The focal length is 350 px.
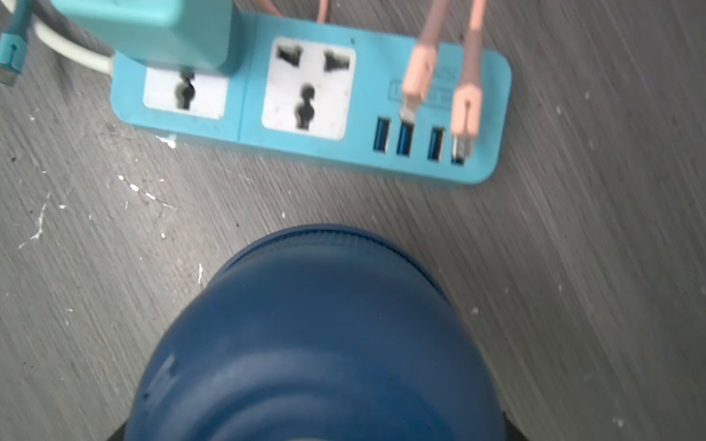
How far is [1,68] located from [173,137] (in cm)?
8.4

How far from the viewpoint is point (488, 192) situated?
0.175m

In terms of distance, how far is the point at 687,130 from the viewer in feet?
0.575

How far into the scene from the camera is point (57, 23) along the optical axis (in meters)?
0.171

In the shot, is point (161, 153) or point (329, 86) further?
point (161, 153)

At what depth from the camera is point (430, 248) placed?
0.175 metres

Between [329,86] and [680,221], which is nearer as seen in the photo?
[329,86]

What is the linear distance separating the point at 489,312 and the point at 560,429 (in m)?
0.065

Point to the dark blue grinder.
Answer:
[314, 371]

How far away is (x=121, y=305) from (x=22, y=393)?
0.071 meters

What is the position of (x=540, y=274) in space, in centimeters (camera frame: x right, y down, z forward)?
(9.1, 2.5, 17.6)

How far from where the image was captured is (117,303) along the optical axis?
17.5 cm

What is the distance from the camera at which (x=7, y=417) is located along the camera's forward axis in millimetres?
177

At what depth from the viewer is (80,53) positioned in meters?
0.163

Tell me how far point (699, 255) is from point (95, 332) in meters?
0.301

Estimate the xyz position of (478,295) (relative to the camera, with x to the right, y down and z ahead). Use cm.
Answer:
(6.1, 3.4, 17.6)

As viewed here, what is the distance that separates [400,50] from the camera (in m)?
0.141
